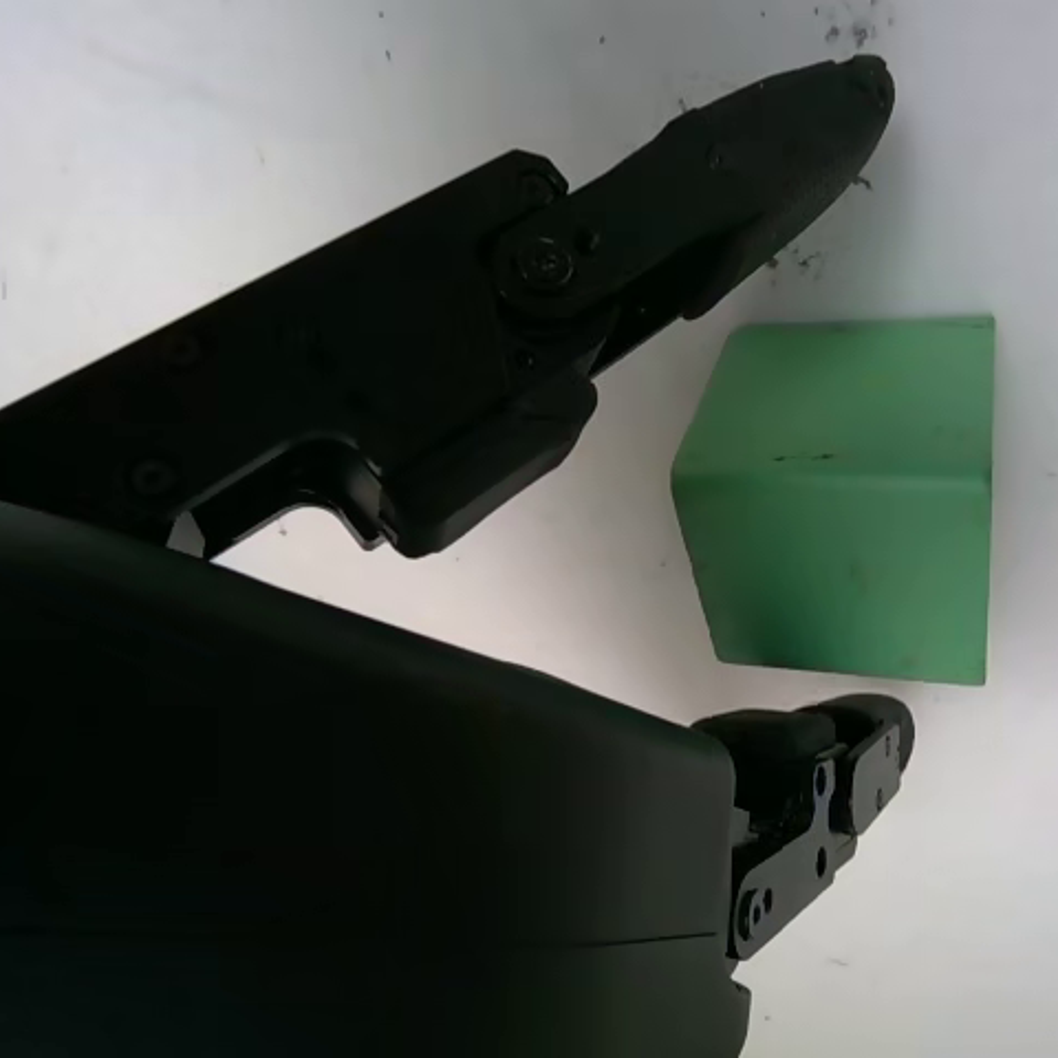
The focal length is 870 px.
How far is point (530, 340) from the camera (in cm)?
8.9
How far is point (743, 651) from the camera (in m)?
0.16
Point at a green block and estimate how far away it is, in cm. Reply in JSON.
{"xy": [849, 494], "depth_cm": 13.4}
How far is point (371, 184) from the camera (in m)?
0.18
